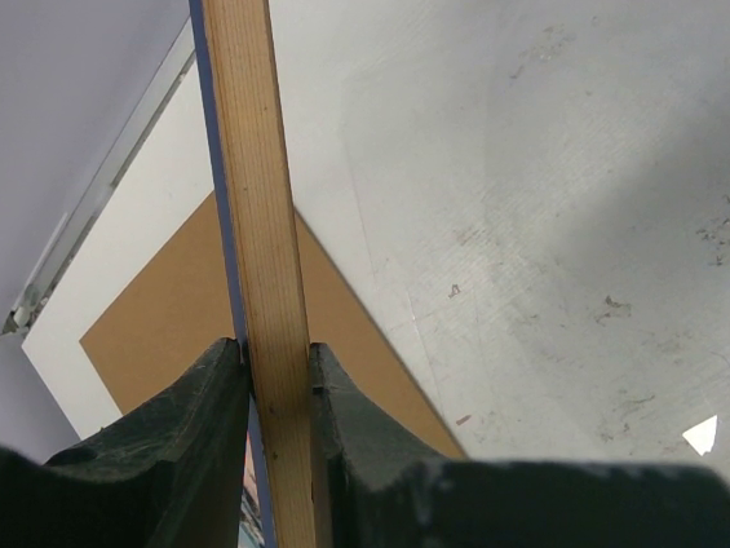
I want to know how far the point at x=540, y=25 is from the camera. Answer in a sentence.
The depth is 34.4 cm.

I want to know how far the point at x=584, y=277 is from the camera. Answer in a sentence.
The depth is 35.6 cm.

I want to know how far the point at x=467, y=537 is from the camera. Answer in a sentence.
The depth is 3.1 cm.

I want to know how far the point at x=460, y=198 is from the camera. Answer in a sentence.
The depth is 37.9 cm.

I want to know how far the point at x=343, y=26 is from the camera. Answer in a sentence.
The depth is 39.4 cm.

